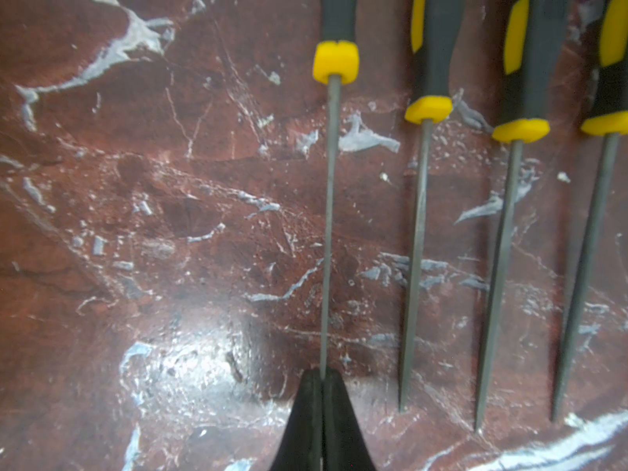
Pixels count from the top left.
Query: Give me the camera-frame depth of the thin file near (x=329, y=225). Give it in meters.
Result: 0.102
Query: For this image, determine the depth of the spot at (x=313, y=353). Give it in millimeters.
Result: 112
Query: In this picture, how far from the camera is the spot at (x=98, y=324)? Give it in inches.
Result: 4.3
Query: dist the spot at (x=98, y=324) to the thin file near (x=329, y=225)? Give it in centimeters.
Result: 10.2
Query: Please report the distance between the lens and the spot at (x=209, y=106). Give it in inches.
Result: 4.1
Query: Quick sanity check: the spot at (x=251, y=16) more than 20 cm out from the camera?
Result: No
